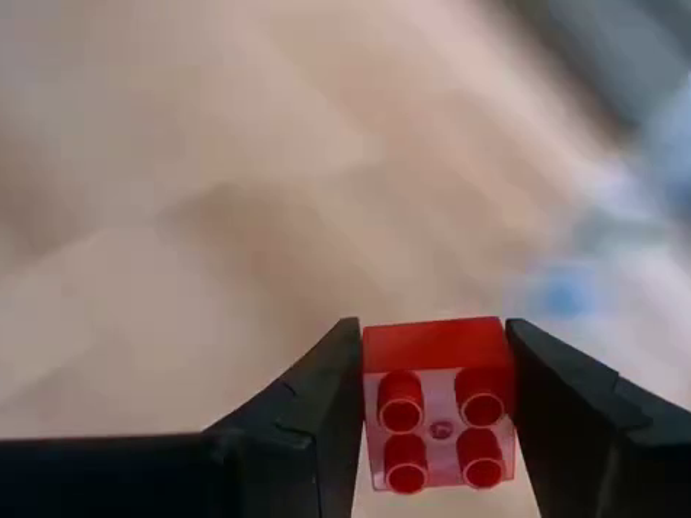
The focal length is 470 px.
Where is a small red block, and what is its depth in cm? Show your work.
Position in the image: (437, 399)
Endpoints: (433, 321), (446, 486)
Apparent span = sqrt((446 - 433)^2 + (486 - 321)^2) = 166 px
Real span ≈ 3.4 cm
Distance = focal length * real span / apparent span = 470 * 3.4 / 166 = 9.6 cm
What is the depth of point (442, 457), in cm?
9.7
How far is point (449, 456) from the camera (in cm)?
9.7
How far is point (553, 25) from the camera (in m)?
0.350
